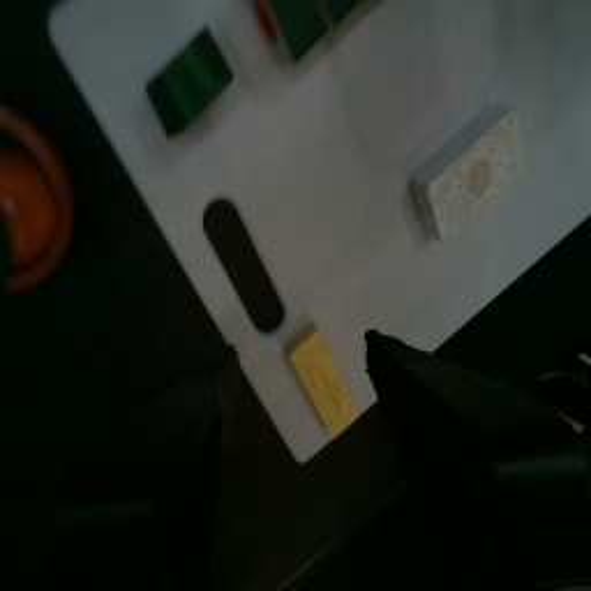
Ranking the spot at (252, 109) and the white board at (349, 208) by distance from the camera, which comes out farther?
the white board at (349, 208)
From where this photo was taken, how far away is the point at (469, 176) in inches?
approx. 9.1 inches
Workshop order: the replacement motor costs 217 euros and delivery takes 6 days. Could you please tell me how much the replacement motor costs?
217 euros
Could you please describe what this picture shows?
A dim view from above shows a white board with a handle slot holding a few small blocks, including green, yellow and speckled white ones, with a round orange object to the left and dark gripper fingers at the bottom.
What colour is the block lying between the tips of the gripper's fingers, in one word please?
Yellow
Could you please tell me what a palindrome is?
A palindrome is a word or phrase that reads the same forwards and backwards.
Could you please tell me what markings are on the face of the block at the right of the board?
Speckles with a round tan spot
